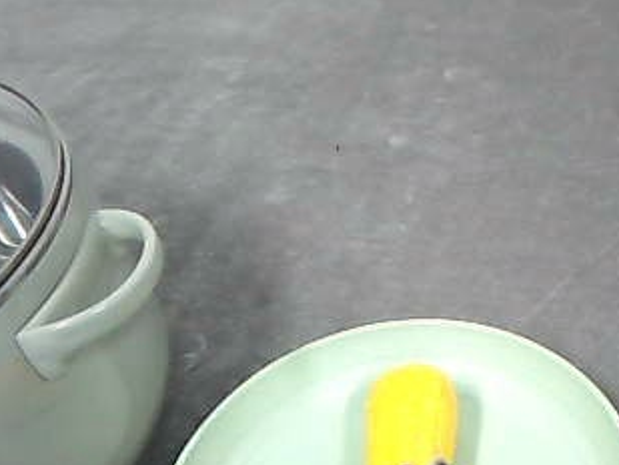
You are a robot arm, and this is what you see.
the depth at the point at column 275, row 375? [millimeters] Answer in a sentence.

The depth of the point at column 275, row 375 is 424 mm.

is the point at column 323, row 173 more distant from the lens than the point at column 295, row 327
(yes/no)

Yes.

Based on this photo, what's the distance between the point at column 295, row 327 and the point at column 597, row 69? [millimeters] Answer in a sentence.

The direct distance between the point at column 295, row 327 and the point at column 597, row 69 works out to 289 mm.

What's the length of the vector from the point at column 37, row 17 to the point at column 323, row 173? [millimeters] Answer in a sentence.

The distance of the point at column 37, row 17 from the point at column 323, row 173 is about 389 mm.

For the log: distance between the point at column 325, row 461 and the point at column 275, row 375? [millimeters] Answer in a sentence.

The actual distance between the point at column 325, row 461 and the point at column 275, row 375 is close to 48 mm.

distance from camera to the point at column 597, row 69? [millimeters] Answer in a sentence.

The point at column 597, row 69 sits 607 mm from the camera.

